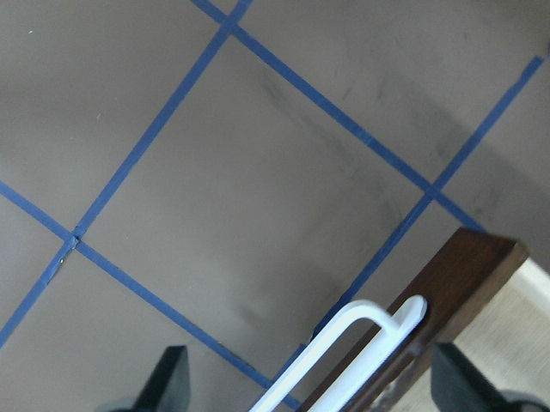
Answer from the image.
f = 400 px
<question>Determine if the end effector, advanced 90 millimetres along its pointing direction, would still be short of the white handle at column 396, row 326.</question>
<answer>Nope.</answer>
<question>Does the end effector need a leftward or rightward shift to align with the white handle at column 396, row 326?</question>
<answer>Right.</answer>
